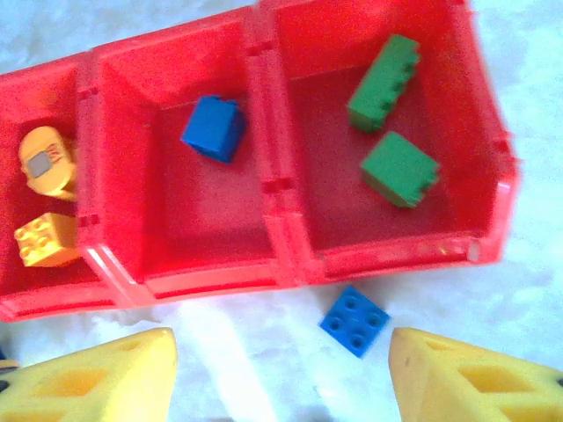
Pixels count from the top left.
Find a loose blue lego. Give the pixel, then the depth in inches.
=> (354, 320), 8.2 inches
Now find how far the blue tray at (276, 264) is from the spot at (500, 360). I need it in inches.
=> can't see any blue tray
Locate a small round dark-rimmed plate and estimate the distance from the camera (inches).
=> not in this picture
